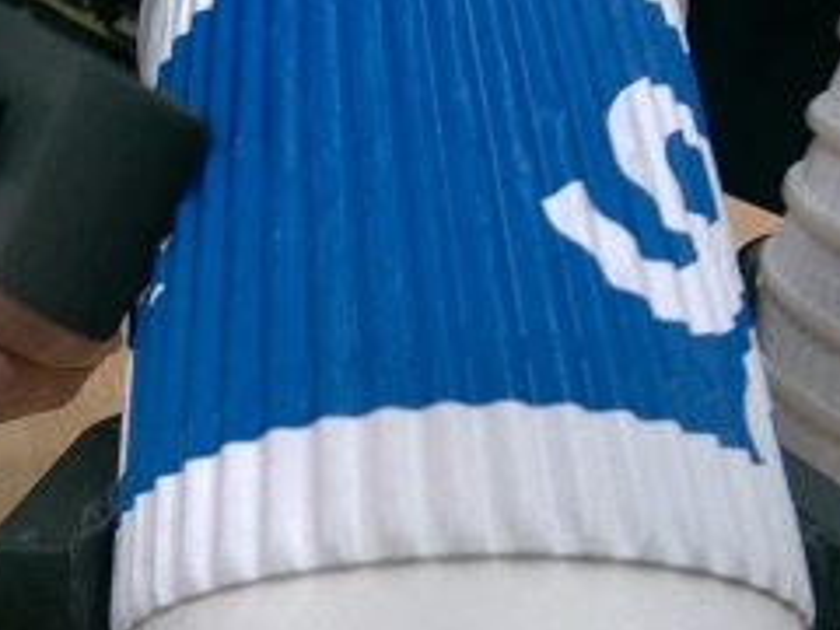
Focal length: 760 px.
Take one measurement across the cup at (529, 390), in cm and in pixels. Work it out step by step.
Actual size ≈ 5.5 cm
Opposite edges: (131, 390), (764, 390)
Apparent size = 764 - 131 = 633 px
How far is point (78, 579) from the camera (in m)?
0.068
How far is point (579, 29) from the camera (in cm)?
6.6
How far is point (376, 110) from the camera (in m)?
0.062
